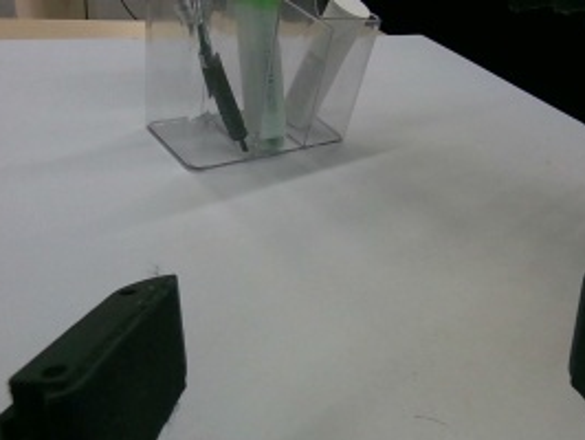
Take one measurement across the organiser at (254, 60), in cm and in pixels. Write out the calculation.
Physical size: about 13.4 cm
Edges: (146, 84), (359, 84)
Size in pixels = 359 - 146 = 213 px
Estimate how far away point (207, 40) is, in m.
0.229
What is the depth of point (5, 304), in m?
0.177
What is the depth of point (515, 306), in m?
0.259
